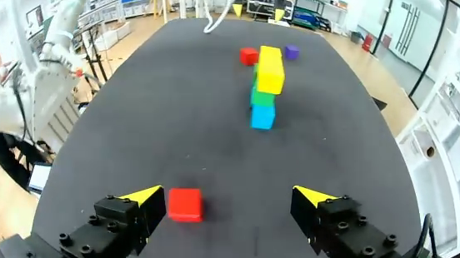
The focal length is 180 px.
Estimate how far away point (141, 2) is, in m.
3.193
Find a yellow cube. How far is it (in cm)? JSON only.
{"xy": [271, 71], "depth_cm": 21.5}
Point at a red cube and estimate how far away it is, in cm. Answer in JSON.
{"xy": [183, 200], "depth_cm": 15.8}
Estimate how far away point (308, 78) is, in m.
0.378
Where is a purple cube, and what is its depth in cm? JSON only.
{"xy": [291, 50], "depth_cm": 41.3}
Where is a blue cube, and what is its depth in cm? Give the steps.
Pixel: (263, 114)
Opposite edges: (252, 116), (274, 118)
Apparent size = √((274 - 252)² + (118 - 116)²) = 22 px
Real size ≈ 3.3 cm
Depth = focal length × real size / apparent size = 180 × 3.3 / 22 = 27.0 cm
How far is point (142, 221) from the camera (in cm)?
7.0
